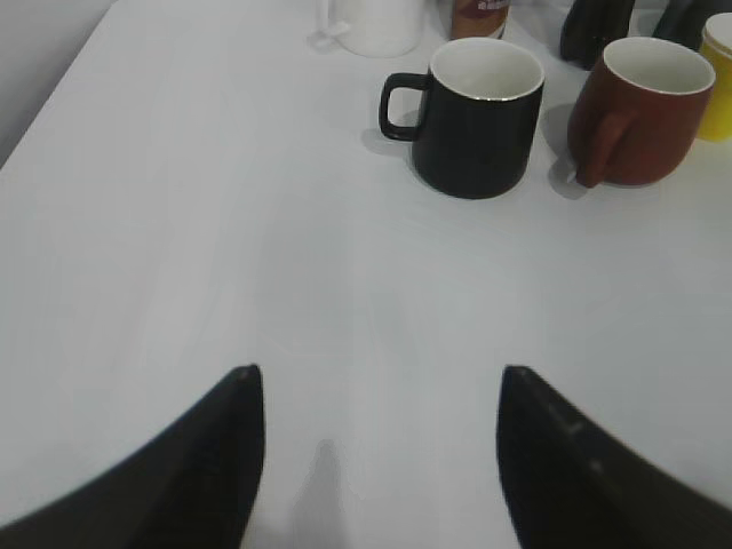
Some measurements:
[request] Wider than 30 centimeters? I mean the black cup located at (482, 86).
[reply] nope
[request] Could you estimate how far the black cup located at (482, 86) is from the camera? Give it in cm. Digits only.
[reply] 44.0
